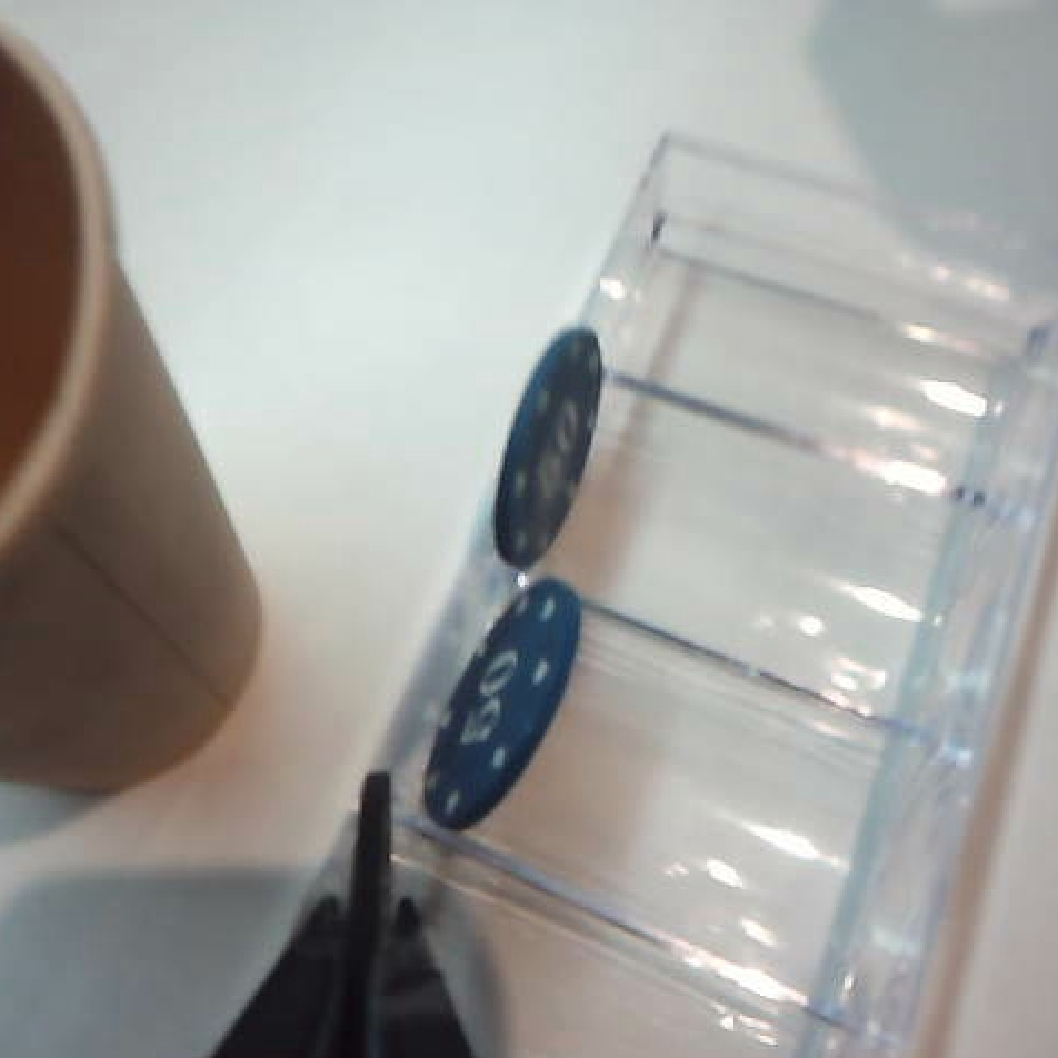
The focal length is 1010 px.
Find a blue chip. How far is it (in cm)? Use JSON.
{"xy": [507, 699], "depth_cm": 13.4}
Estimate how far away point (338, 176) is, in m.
0.210
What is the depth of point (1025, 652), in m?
0.163
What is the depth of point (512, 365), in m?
0.190
